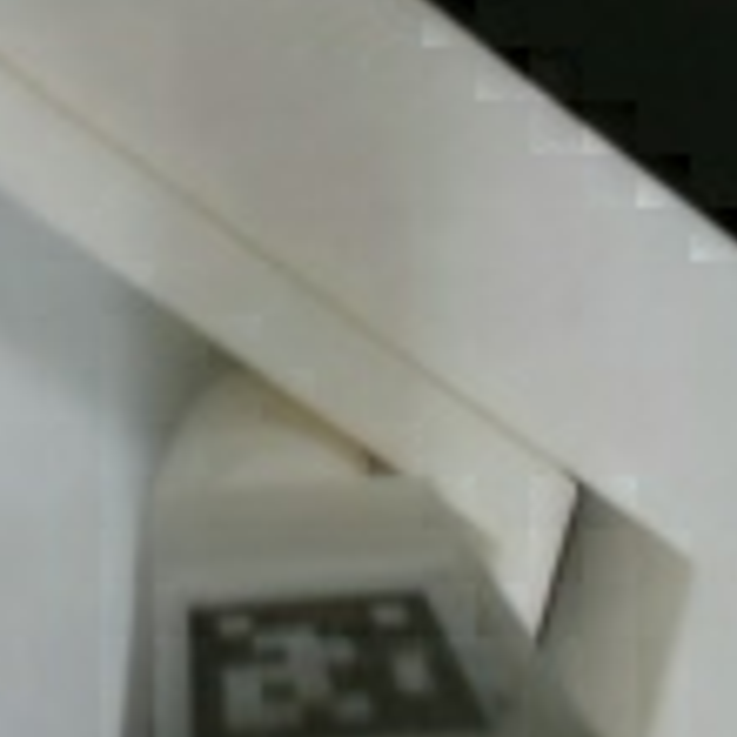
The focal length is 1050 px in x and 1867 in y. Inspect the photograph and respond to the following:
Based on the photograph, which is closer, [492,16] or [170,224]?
[170,224]

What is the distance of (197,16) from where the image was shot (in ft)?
0.344

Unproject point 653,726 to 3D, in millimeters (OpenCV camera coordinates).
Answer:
(32, 23, 125)

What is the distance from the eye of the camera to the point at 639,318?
0.118 m

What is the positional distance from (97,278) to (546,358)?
0.055 m

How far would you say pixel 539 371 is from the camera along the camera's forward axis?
0.117 m

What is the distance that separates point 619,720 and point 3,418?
78 millimetres

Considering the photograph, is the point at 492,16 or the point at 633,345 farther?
the point at 492,16

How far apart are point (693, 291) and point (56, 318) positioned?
0.247 ft

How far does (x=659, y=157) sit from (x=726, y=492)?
3.4cm

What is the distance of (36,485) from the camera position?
13.3cm

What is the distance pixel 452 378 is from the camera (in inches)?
4.52

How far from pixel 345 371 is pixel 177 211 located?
2.0 centimetres

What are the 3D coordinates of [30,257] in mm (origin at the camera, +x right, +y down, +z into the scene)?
(-42, -8, 129)

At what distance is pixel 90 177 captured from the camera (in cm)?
10.4

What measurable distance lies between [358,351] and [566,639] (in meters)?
0.041

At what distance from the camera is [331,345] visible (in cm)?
11.2

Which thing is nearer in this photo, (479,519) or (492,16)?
(479,519)

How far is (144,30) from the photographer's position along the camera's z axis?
104mm

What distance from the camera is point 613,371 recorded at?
0.388 ft

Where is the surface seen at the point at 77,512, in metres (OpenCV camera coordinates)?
(-0.038, 0.011, 0.134)
